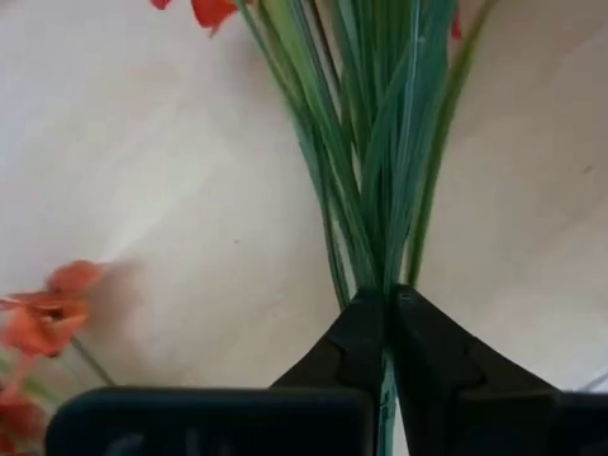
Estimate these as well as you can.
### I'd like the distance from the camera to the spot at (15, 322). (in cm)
14.0cm

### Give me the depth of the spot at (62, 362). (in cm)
14.9cm

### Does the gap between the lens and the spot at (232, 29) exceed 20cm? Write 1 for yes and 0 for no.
0

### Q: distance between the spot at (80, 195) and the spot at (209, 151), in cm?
4.9cm

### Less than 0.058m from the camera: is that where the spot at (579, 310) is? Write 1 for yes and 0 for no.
0

